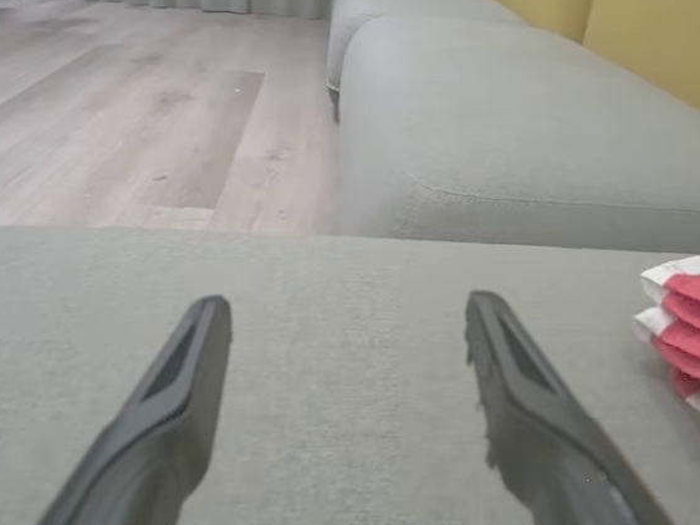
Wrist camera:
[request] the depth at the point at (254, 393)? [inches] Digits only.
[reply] 11.1
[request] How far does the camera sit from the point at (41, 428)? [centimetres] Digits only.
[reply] 25.8
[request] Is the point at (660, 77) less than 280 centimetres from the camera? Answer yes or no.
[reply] Yes
